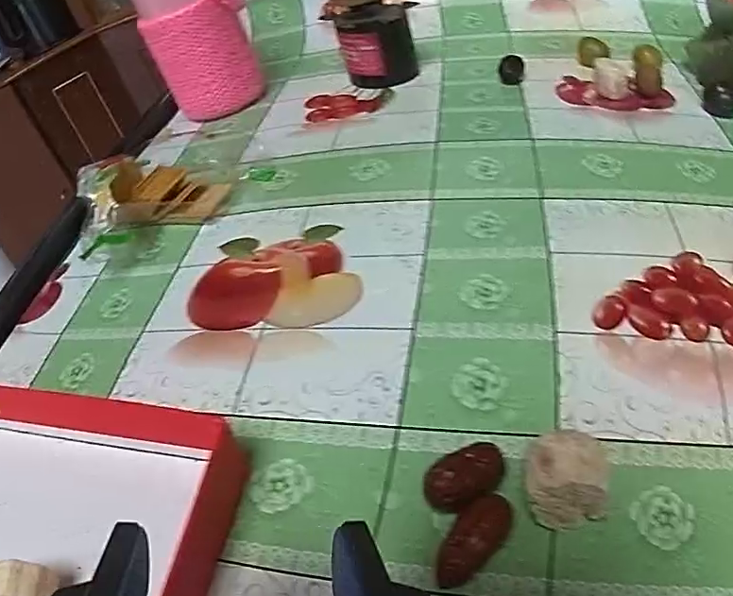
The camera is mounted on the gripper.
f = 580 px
Depth-wise, the snack packet at (159, 197) exceeds point (689, 587) by 0.191 meters.
Between point (603, 84) and point (87, 586), the one closer to the camera is point (87, 586).
The Euclidean distance from point (87, 586) to the pink knitted bottle at (201, 46) measures 0.413 meters.
The depth of the dark jar at (376, 42) is 0.403 meters.
Comparing point (652, 411) with the pink knitted bottle at (201, 46), the nearer to the camera is point (652, 411).
Point (202, 174) appears at a camera distance of 0.357 meters.
The distance from the camera to point (180, 363) is 0.252 meters.
